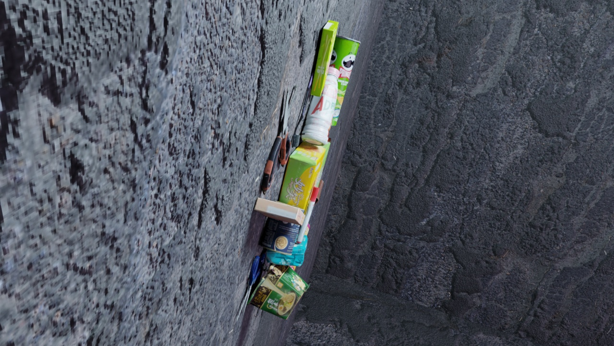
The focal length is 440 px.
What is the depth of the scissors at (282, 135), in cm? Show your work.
Edges: (293, 86), (265, 193)
Real size parallel to the image plane ~ 21.6 cm
Size in pixels = sqrt((293 - 265)**2 + (193 - 86)**2) = 111 px
Distance = focal length * real size / size in pixels = 440 * 21.6 / 111 = 85.6 cm
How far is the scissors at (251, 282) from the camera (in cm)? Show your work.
Edges: (257, 255), (238, 319)
Real size parallel to the image plane ~ 15.6 cm
Size in pixels = sqrt((257 - 238)**2 + (319 - 255)**2) = 67 px
Distance = focal length * real size / size in pixels = 440 * 15.6 / 67 = 102.4 cm
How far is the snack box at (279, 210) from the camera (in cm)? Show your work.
Edges: (255, 204), (304, 218)
Real size parallel to the image plane ~ 10.4 cm
Size in pixels = sqrt((304 - 255)**2 + (218 - 204)**2) = 51 px
Distance = focal length * real size / size in pixels = 440 * 10.4 / 51 = 89.7 cm
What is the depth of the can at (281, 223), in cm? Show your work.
Edges: (280, 202), (280, 253)
Real size parallel to the image plane ~ 11.7 cm
Size in pixels = 253 - 202 = 51 px
Distance = focal length * real size / size in pixels = 440 * 11.7 / 51 = 100.9 cm
